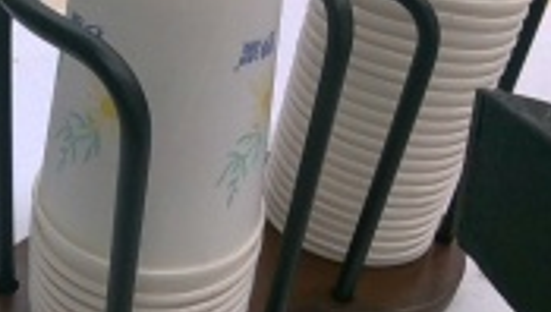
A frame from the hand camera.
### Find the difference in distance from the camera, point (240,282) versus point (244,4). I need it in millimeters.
roughly 53 mm

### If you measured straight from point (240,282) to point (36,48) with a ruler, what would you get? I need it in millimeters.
roughly 273 mm

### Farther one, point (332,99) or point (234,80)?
point (332,99)

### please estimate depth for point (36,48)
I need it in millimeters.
roughly 417 mm

